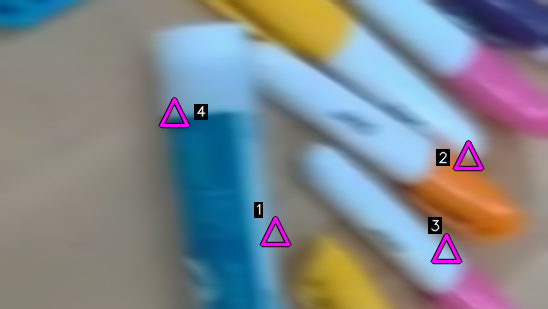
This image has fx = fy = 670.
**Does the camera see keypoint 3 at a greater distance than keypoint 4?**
Yes.

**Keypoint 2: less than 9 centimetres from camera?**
No.

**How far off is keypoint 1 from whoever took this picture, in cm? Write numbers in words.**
Fifteen centimetres.

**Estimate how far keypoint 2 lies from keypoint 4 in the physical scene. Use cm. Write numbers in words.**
Eight centimetres.

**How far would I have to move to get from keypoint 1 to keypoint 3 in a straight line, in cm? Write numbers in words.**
Four centimetres.

